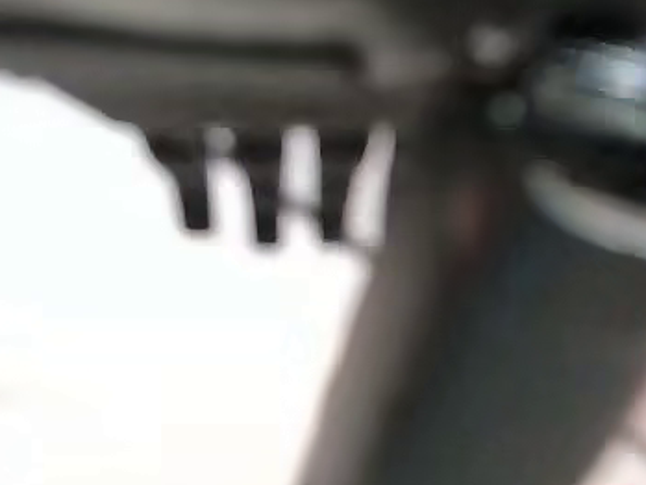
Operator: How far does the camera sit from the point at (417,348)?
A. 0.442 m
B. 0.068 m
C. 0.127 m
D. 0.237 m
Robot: B
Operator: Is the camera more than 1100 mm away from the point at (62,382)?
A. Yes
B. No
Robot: B
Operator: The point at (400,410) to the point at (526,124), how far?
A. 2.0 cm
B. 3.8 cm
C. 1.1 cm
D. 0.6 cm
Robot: B
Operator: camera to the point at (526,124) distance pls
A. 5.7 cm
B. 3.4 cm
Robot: A
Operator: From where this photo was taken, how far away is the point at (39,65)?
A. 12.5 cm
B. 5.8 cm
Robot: B
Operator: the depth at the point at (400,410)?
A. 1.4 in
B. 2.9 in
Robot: B
